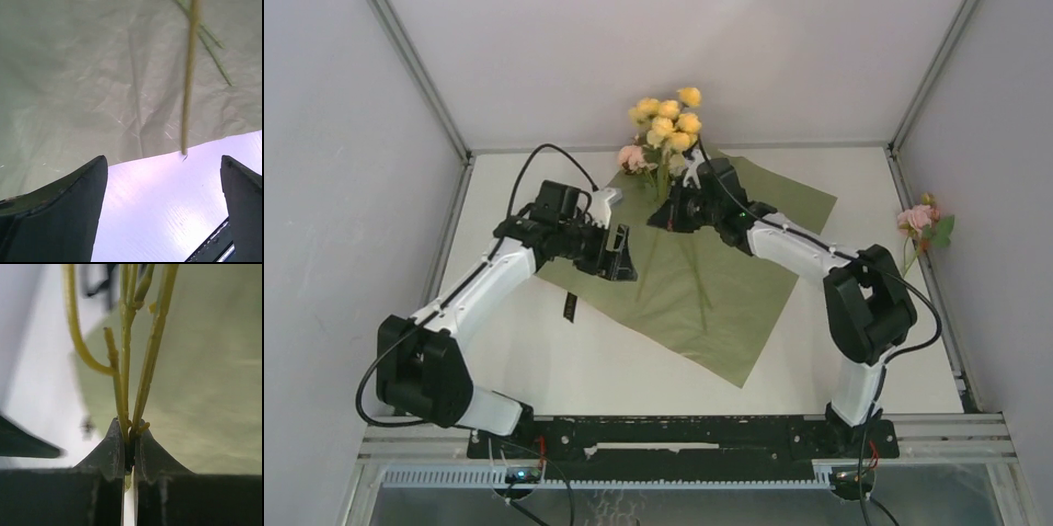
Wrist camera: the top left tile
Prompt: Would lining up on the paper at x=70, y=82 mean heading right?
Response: No

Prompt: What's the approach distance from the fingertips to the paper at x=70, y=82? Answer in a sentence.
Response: For the fingertips to be even with the paper at x=70, y=82, the arm must advance 11 cm.

